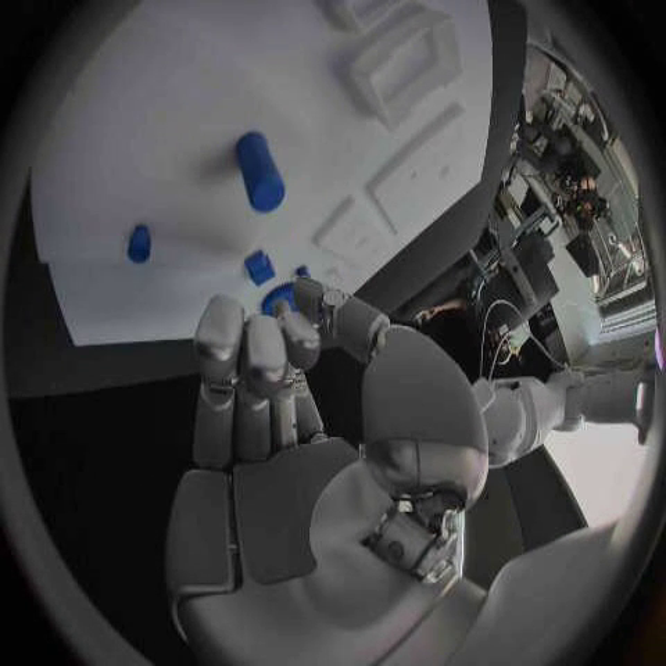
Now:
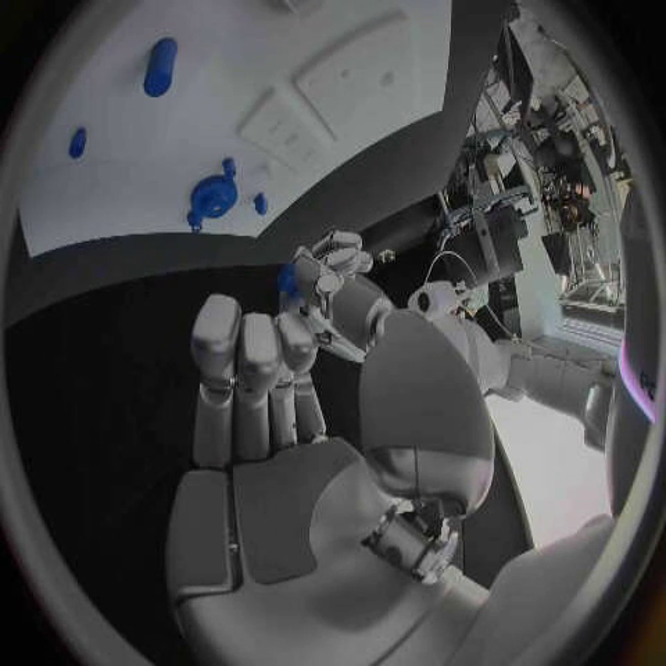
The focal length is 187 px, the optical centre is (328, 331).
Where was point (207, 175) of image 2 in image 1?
[280, 283]
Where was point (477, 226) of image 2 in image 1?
[508, 265]
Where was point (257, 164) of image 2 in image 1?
[327, 268]
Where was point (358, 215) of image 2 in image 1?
[404, 292]
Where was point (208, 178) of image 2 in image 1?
[281, 285]
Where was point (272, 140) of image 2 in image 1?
[345, 246]
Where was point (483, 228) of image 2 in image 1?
[514, 264]
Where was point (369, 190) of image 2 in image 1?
[416, 269]
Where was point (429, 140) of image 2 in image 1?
[467, 209]
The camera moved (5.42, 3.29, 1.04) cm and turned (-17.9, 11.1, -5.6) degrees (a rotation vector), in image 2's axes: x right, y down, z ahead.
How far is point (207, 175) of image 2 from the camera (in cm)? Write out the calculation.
In image 1: (280, 283)
Lens distortion: too large to triangulate
Estimated depth ~ 16.0 cm
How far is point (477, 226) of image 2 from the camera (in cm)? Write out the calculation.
In image 1: (508, 265)
Lens distortion: too large to triangulate
Estimated depth ~ 86.0 cm
